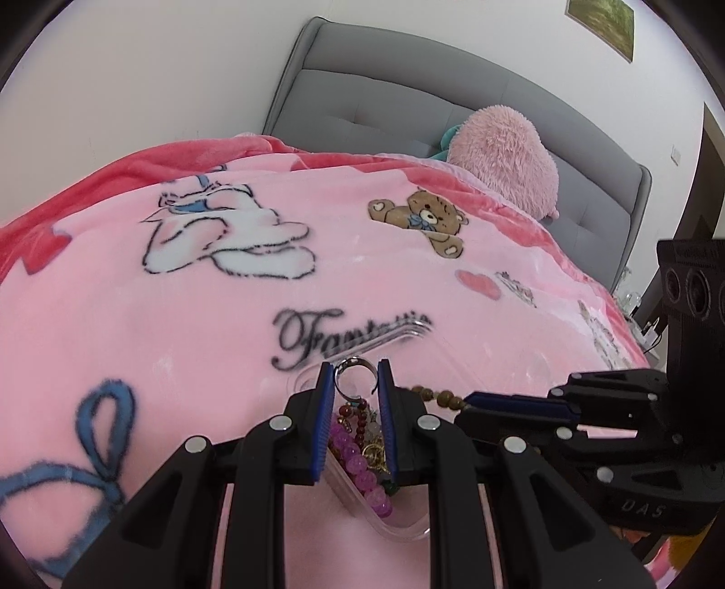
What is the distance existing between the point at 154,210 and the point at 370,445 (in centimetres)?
37.3

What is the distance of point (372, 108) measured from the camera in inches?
30.03

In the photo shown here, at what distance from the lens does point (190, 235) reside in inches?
9.77

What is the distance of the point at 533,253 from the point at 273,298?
22.65 inches

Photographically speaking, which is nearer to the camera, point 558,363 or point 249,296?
point 249,296

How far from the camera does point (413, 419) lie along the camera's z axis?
3.25 inches

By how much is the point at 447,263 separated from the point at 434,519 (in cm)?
39.4

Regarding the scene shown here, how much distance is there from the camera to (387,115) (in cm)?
76.2

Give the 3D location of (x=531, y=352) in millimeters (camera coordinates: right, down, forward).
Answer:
(218, 61, 301)

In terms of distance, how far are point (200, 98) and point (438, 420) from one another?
865 millimetres

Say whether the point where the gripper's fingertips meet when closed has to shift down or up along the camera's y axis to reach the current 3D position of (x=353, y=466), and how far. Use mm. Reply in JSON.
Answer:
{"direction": "down", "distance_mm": 41}

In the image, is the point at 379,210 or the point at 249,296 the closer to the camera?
the point at 249,296

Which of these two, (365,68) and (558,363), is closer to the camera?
(558,363)

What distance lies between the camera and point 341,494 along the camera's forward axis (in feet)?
0.452

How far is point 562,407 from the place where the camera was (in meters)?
0.092

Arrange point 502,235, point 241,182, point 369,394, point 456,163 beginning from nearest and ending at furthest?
point 369,394
point 241,182
point 502,235
point 456,163

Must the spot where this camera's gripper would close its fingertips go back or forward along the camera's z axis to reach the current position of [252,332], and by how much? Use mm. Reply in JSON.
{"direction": "forward", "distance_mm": 70}

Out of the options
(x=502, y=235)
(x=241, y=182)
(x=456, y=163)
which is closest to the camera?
(x=241, y=182)

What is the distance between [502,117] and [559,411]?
0.804m

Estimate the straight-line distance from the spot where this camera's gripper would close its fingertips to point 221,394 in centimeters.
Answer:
9.6

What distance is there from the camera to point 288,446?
74 mm

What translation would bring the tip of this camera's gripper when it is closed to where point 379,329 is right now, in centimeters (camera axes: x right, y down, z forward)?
(1.9, -1.2, 12.2)

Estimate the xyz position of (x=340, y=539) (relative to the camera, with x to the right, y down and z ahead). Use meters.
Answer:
(-0.010, 0.134, 0.117)

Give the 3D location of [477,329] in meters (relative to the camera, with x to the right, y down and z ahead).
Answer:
(0.136, 0.028, 0.300)

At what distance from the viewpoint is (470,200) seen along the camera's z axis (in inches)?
23.08

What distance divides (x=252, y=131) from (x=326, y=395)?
1.049 metres

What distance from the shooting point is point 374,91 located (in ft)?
2.448
